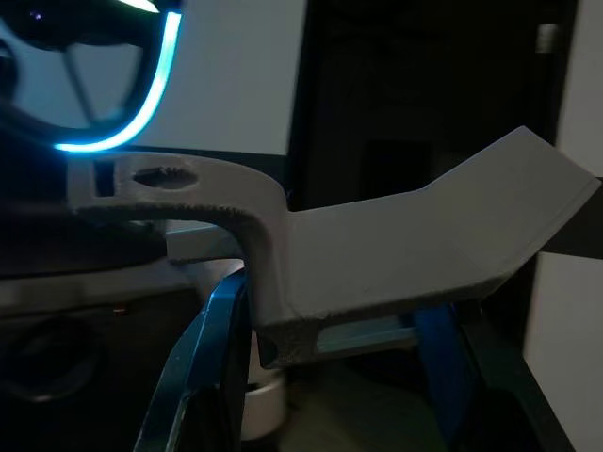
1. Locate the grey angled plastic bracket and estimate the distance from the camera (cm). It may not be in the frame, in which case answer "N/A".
(405, 245), 7.4 cm
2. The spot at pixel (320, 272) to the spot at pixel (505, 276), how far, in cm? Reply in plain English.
About 3.4 cm, straight-line.
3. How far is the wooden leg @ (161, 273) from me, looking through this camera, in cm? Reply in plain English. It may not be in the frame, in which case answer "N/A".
N/A
